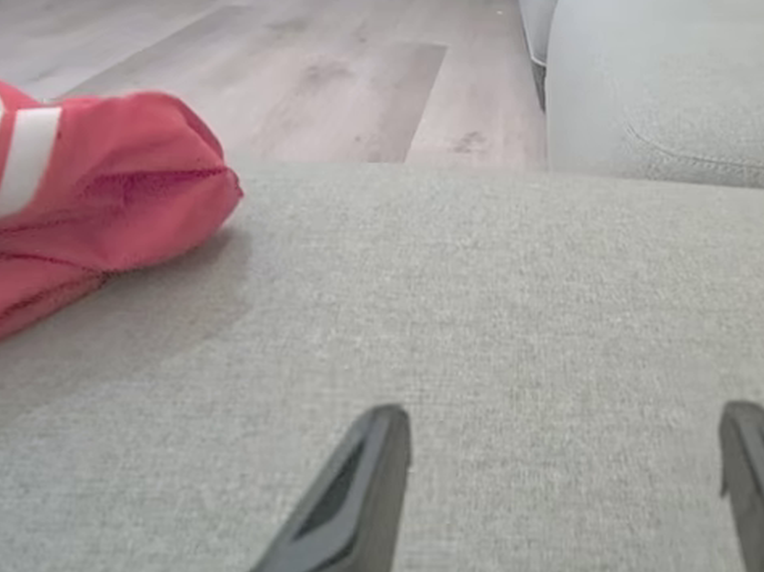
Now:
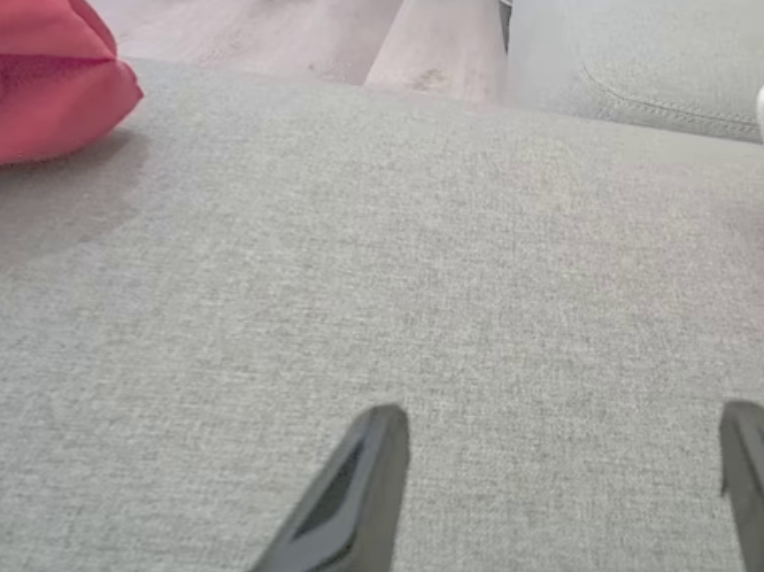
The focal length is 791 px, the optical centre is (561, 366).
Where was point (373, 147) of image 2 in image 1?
[454, 227]
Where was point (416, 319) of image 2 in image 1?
[520, 395]
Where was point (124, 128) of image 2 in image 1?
[227, 226]
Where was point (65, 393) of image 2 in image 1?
[211, 485]
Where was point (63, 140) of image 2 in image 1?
[180, 244]
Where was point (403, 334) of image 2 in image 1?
[511, 410]
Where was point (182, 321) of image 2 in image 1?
[307, 409]
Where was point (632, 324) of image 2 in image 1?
[724, 387]
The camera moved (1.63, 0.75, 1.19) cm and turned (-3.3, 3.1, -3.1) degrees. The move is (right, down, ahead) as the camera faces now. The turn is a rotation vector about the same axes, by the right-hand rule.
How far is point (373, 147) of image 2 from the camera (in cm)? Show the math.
In image 1: (454, 227)
Lens distortion: small
With the camera's turn undone = (454, 227) rotated by (3.3, -3.1, 3.1) degrees = (418, 171)
Disparity in x = 418 - 373 = 45 px
Pixels from centre = 418 - 561 = -143 px
Depth = (focal length * move right - pixels from centre * move ahead) / disparity = (791 * 1.63 - (-143) * 1.19) / 45 = (1289.33 - (-170.17)) / 45 = 1459.5 / 45 = 32.4 cm
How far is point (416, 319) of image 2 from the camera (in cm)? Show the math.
In image 1: (520, 395)
Lens distortion: small
With the camera's turn undone = (520, 395) rotated by (3.3, -3.1, 3.1) degrees = (477, 346)
Disparity in x = 477 - 416 = 61 px
Pixels from centre = 477 - 561 = -84 px
Depth = (focal length * move right - pixels from centre * move ahead) / disparity = (791 * 1.63 - (-84) * 1.19) / 61 = (1289.33 - (-99.96)) / 61 = 1389.29 / 61 = 22.8 cm
